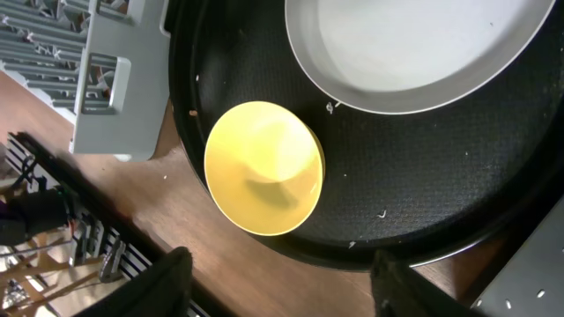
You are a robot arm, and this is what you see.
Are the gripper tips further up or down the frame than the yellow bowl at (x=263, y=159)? down
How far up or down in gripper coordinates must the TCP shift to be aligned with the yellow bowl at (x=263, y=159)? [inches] down: 2.2 in
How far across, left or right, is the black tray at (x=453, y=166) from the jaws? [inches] right: 5.5 in
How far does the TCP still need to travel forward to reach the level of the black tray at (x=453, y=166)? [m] around 0.136 m
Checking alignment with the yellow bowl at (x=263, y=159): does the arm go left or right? left
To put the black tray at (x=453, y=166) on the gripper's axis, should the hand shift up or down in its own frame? down
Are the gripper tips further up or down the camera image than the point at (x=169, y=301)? up
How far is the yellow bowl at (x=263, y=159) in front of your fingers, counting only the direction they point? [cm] around 20.3 cm
